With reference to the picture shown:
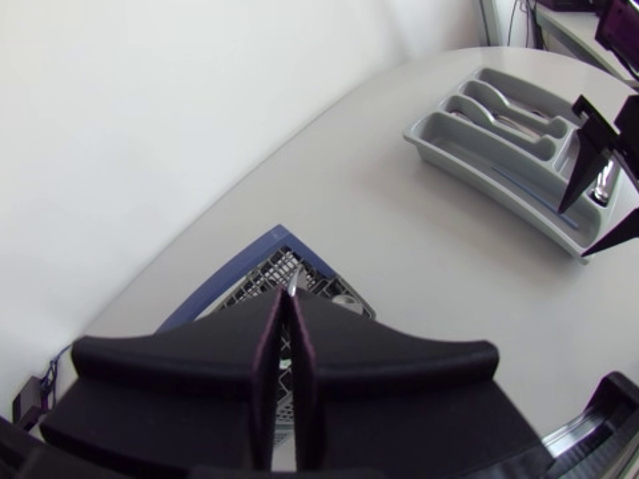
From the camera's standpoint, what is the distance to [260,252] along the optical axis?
232mm

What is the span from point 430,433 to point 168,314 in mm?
597

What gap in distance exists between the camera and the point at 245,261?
0.229m

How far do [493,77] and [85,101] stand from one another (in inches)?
31.81

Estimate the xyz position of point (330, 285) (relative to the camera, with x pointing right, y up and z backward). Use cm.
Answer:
(1.2, -4.5, -29.7)

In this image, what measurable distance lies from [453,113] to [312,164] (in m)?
0.304

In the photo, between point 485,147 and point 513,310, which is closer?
point 513,310

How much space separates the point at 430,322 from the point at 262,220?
362 millimetres

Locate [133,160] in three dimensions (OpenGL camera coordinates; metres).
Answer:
(-0.378, 0.159, -0.519)

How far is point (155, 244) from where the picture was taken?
0.648 metres

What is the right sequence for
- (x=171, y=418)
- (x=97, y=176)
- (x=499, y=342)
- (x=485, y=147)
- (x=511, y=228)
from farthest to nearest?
(x=97, y=176) → (x=485, y=147) → (x=511, y=228) → (x=499, y=342) → (x=171, y=418)

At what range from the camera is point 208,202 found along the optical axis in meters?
0.677

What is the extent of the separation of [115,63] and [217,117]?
25.4cm

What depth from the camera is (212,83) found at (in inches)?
20.95

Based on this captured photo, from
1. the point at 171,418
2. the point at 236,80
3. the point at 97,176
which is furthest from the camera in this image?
the point at 236,80

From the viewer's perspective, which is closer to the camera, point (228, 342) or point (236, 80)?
point (228, 342)

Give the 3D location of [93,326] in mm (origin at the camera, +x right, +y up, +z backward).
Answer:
(-583, -246, -610)

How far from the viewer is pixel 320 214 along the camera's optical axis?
20.60 inches

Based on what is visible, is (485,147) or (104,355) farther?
(485,147)

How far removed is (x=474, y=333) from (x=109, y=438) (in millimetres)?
372

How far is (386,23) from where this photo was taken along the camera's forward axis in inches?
26.47

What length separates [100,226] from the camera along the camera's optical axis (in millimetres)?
540

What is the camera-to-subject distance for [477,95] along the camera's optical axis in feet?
1.586
